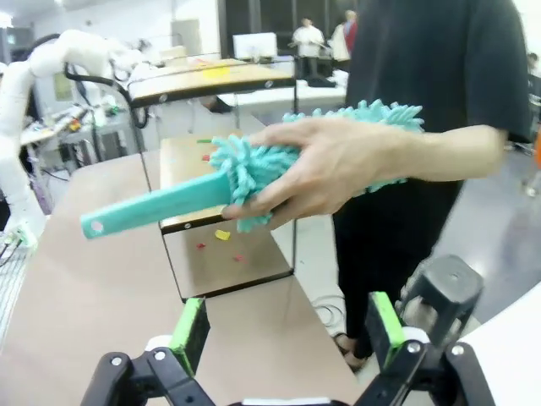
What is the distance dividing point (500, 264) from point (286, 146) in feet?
6.82

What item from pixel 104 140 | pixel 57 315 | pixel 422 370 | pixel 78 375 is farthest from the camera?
pixel 104 140

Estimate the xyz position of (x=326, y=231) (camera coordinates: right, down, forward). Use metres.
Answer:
(0.379, 0.139, 1.974)

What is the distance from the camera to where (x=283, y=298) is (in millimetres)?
503

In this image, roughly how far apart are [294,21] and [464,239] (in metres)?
5.02

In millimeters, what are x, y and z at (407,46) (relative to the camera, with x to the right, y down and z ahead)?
(231, -273, 423)

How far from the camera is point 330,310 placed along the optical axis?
143.3cm

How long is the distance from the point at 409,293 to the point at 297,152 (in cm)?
105.4

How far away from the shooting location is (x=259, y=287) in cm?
52.6

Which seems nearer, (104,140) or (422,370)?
(422,370)

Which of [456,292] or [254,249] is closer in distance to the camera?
[254,249]

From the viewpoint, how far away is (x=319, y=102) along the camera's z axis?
1.90 metres

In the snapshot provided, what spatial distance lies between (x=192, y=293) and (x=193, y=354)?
0.43 m

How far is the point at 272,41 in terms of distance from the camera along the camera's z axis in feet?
15.69

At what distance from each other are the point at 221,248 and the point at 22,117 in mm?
806

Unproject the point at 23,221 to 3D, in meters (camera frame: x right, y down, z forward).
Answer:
(-0.845, 0.038, 0.806)

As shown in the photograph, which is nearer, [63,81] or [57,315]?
[57,315]

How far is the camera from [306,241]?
1.90 m

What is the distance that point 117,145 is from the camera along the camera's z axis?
106.15 inches

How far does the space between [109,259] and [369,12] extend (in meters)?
0.75

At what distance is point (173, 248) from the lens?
2.050 ft

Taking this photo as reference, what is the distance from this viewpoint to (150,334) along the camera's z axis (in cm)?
44.0

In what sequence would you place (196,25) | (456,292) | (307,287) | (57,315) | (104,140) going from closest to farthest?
(57,315) → (456,292) → (307,287) → (104,140) → (196,25)
